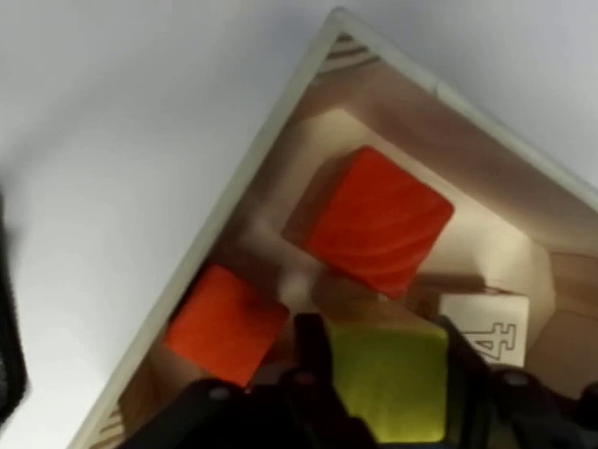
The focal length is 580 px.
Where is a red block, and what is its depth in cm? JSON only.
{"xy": [230, 319], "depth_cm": 17.3}
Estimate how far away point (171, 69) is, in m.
0.20
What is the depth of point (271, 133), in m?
0.15
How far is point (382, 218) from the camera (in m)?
0.15
